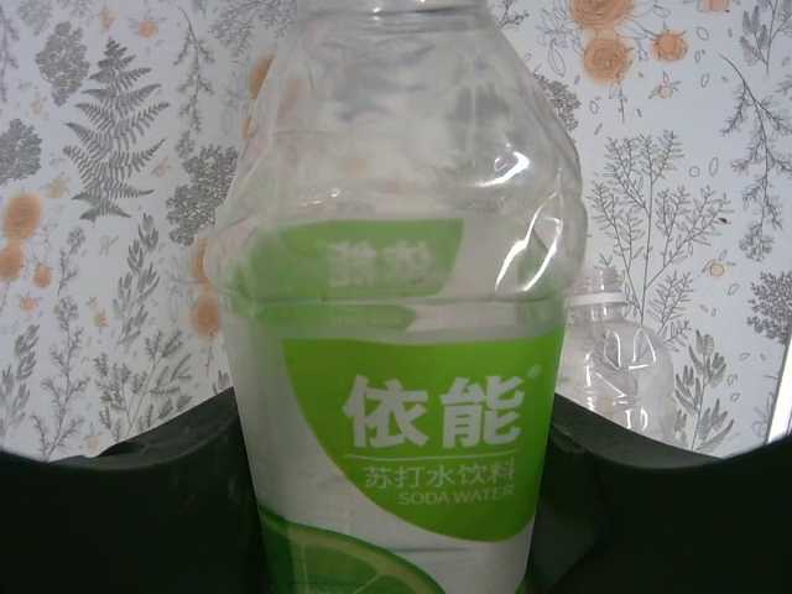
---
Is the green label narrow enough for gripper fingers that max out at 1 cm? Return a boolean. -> False
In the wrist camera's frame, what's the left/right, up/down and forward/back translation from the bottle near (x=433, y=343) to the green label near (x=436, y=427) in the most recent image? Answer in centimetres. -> Right by 0.1 cm, down by 1.2 cm and forward by 0.4 cm
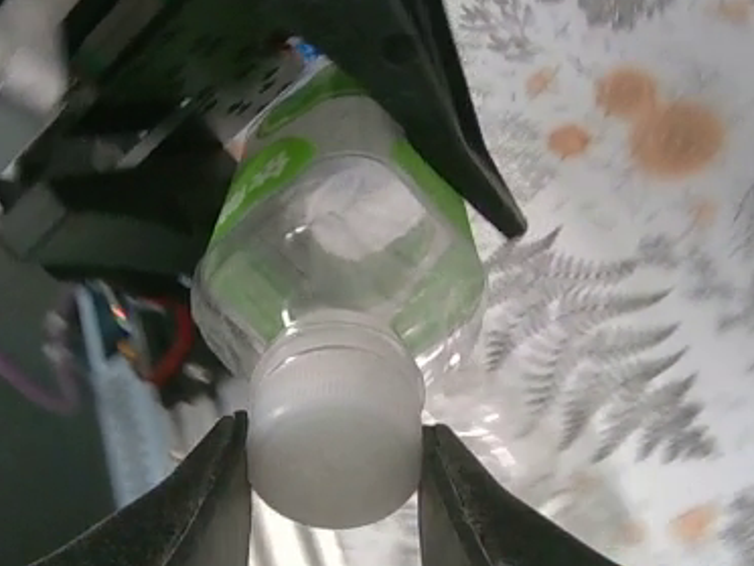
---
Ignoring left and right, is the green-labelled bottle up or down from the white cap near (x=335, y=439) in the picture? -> Up
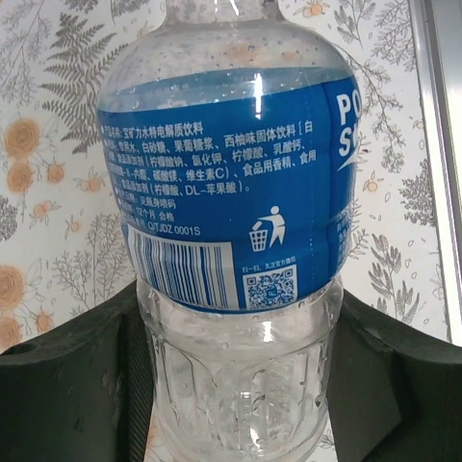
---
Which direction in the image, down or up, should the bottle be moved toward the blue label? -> Down
